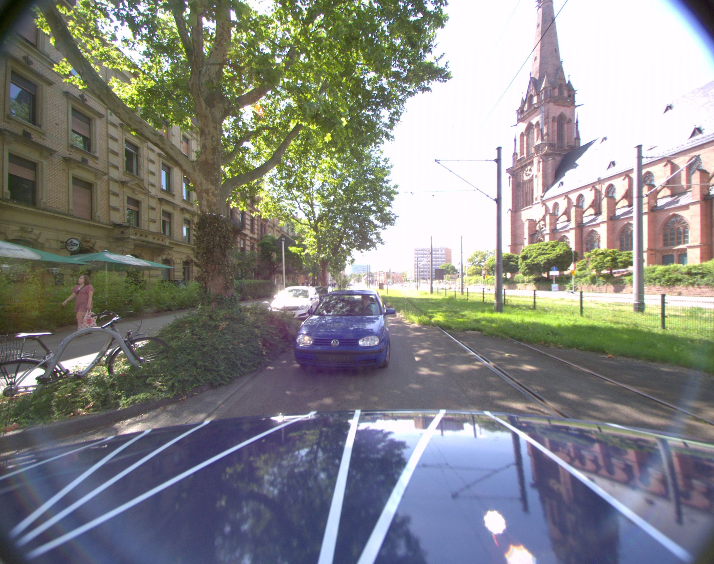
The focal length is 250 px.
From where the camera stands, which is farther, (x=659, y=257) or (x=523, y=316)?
(x=659, y=257)

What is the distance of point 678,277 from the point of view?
23.7 metres

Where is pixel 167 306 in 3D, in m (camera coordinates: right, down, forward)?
(-9.28, 1.06, 12.19)

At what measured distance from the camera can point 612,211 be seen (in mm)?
42239

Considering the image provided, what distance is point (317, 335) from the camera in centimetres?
441

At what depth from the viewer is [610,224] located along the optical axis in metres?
41.9

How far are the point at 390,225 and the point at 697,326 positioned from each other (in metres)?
18.4

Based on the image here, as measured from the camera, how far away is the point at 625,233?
1602 inches

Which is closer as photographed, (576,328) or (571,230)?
(576,328)

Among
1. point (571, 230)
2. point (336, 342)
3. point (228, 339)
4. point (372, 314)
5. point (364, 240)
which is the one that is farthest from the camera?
point (571, 230)

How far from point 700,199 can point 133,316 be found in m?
58.9

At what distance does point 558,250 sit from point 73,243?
51710 millimetres

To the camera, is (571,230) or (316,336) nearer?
(316,336)

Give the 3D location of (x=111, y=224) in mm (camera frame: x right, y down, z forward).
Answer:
(-15166, -3721, 15397)

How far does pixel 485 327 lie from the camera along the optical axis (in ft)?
28.4

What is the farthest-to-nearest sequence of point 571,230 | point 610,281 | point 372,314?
point 571,230, point 610,281, point 372,314

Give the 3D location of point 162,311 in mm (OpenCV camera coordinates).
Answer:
(-9213, 1234, 11767)

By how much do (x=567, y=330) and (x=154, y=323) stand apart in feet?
49.1

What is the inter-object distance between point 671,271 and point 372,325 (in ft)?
118

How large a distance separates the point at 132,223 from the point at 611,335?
28.0 meters

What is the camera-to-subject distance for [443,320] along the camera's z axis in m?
10.2

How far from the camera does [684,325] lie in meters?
8.95

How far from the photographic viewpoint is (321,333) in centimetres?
449
